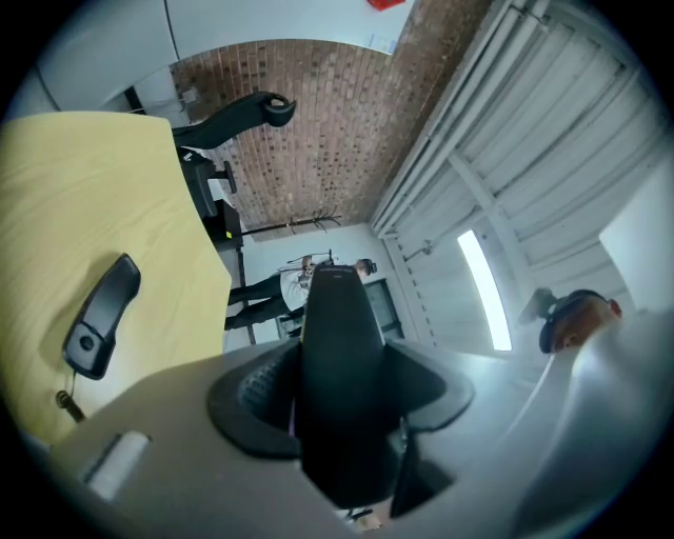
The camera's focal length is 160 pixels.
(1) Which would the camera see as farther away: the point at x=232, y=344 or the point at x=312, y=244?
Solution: the point at x=312, y=244
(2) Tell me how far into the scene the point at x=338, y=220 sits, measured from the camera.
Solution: 271 centimeters
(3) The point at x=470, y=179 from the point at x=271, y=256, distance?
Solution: 285 centimeters
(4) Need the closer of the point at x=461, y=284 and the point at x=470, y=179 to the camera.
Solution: the point at x=470, y=179
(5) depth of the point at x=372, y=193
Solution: 221 centimeters
